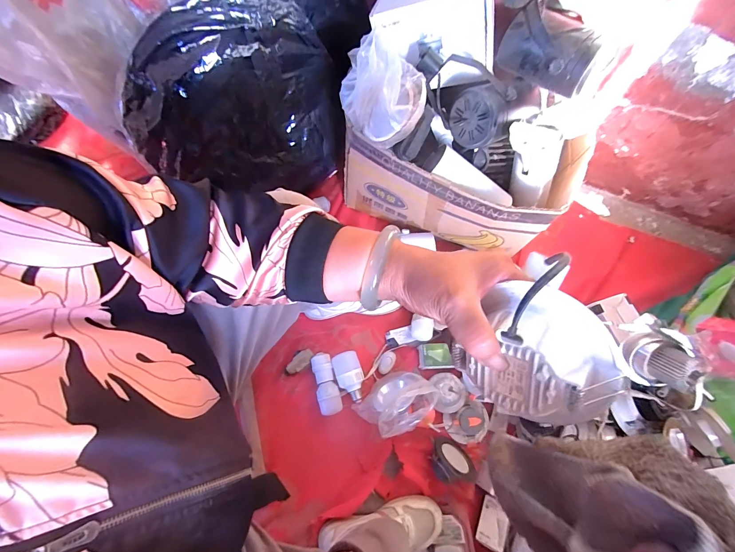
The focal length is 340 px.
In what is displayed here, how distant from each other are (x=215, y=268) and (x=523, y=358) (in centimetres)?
24.4

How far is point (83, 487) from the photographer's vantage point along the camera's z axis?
0.17 meters

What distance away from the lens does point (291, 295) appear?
29.5 centimetres

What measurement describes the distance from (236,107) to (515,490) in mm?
728

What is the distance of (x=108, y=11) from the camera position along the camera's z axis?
58.2cm

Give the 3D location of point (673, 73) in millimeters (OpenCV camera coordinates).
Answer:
(558, -369, 614)

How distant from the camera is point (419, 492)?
69.7cm

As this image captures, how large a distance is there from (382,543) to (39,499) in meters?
0.51

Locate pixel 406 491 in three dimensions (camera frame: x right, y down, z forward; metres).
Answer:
(0.081, 0.446, 0.700)

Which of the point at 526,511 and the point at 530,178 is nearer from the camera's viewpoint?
the point at 526,511

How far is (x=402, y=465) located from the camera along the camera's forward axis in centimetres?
69.6

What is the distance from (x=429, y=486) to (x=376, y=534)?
199 mm

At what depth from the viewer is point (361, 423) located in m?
0.73

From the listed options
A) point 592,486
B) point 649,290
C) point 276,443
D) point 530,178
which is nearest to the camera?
point 592,486

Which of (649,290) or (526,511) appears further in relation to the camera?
(649,290)

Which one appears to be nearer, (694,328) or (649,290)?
(694,328)

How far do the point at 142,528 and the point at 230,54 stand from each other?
2.305ft

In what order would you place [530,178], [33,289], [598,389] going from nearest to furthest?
[33,289], [598,389], [530,178]

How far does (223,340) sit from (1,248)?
244 millimetres

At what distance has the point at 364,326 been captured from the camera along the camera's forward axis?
31.47 inches

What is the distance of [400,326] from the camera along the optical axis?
2.573 ft

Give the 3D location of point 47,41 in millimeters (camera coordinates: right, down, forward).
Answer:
(-531, -389, 560)

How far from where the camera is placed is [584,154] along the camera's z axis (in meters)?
0.65
